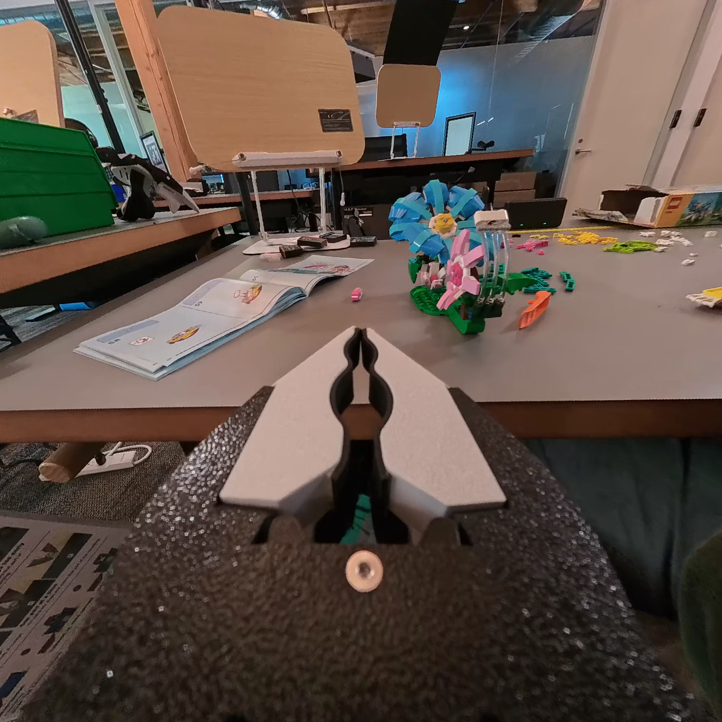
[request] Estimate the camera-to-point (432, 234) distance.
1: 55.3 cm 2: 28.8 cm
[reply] 2
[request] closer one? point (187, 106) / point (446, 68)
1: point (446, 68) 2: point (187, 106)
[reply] 2
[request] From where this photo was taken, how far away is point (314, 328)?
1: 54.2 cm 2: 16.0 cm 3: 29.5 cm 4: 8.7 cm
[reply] 3
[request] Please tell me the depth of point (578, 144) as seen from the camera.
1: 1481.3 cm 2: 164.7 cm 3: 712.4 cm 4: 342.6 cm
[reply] 4
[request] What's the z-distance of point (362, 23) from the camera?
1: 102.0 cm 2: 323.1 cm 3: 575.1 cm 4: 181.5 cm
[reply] 2
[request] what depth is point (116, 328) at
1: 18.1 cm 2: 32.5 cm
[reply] 2
